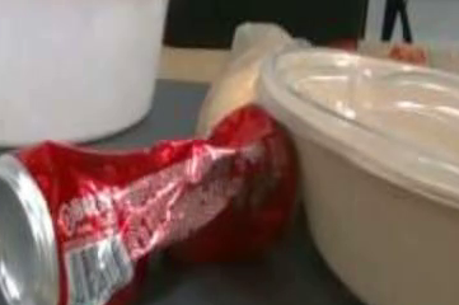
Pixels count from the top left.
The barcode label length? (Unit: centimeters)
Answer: 2.7
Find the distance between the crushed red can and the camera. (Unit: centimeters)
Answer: 23.3
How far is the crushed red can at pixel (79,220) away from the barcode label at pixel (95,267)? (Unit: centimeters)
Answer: 1.5
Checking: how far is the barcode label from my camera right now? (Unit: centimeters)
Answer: 23.7
